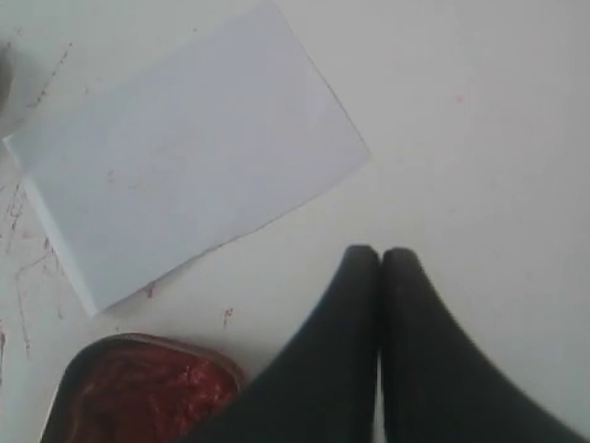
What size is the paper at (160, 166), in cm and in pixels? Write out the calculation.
Real size ≈ 15.6 cm
Edge pixels: (45, 227), (323, 82)
Apparent size = √((323 - 45)² + (227 - 82)²) = 314 px
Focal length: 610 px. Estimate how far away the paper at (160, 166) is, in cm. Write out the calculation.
Depth = focal length · real size / apparent size = 610 · 15.6 / 314 = 30.3 cm
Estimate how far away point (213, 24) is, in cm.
33.6
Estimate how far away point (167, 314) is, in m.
0.291
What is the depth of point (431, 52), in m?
0.332
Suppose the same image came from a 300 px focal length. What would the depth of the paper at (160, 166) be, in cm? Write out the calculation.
Depth = focal length · real size / apparent size = 300 · 15.6 / 314 = 14.9 cm
